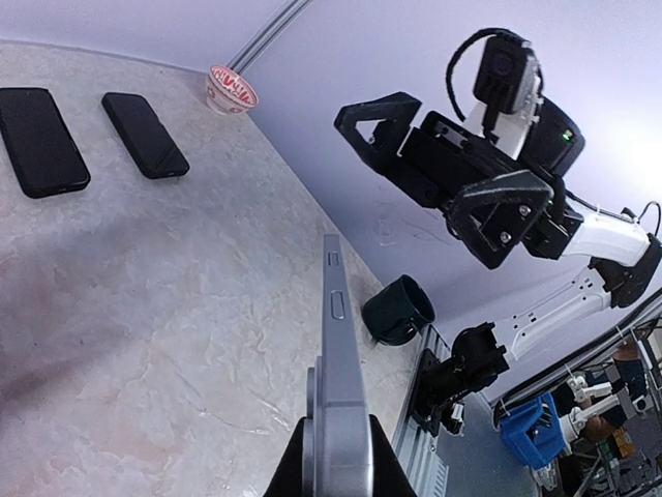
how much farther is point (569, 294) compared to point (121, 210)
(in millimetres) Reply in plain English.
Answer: Around 165 mm deeper.
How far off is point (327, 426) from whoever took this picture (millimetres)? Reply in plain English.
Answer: 57 mm from the camera.
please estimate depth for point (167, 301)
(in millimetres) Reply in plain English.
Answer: About 309 mm from the camera.
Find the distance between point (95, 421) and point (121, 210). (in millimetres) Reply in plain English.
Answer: My estimate is 209 mm.
